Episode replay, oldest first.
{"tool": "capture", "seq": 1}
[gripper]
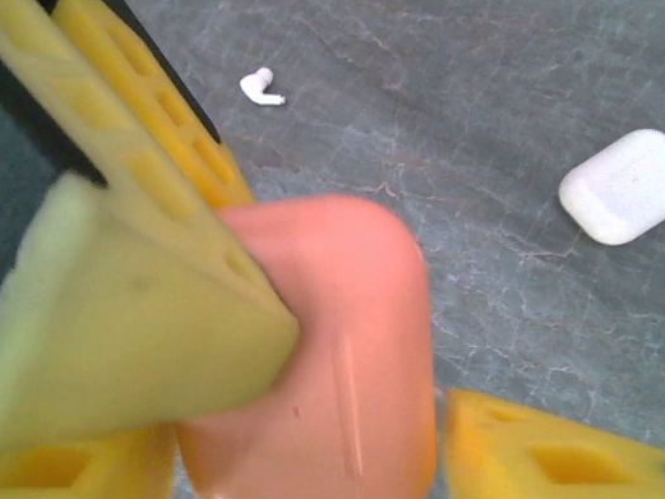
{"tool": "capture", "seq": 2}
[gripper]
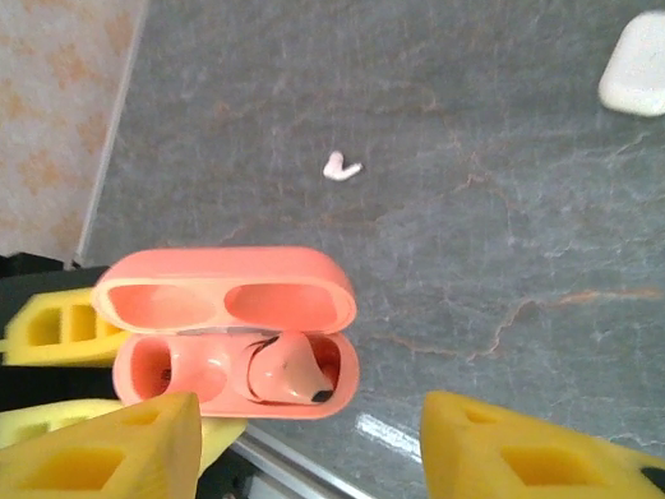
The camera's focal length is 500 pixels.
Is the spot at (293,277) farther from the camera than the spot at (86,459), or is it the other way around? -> The spot at (293,277).
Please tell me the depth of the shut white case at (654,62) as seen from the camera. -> 29.5 centimetres.
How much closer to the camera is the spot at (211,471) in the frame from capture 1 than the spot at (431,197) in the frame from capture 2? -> 30.0 centimetres.
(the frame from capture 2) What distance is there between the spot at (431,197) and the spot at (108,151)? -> 42.5 centimetres.
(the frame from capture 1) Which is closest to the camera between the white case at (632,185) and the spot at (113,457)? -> The spot at (113,457).
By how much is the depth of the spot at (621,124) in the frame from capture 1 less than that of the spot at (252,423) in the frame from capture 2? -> 17.2 centimetres.
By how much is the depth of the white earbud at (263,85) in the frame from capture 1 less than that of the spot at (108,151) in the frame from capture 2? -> 27.5 centimetres.
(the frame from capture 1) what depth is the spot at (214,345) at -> 6.2 centimetres.
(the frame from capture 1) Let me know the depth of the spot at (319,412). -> 7.3 centimetres.
